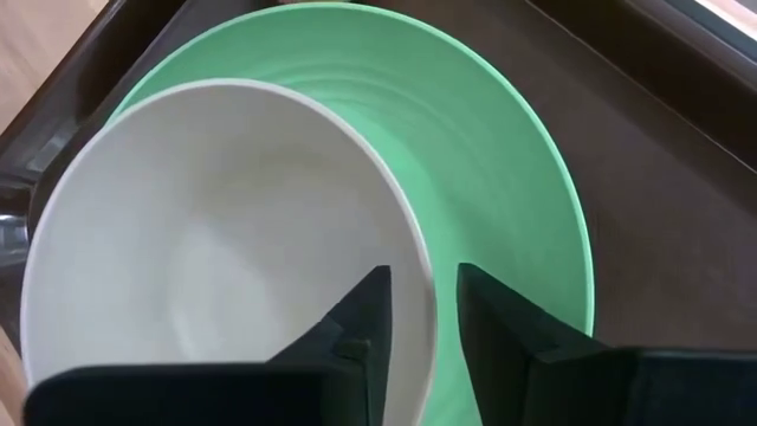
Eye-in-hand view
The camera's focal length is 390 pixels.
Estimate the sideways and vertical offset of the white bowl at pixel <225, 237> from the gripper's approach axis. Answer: left 9.2 cm / down 2.4 cm
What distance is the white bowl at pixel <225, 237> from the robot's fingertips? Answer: 12.6 cm
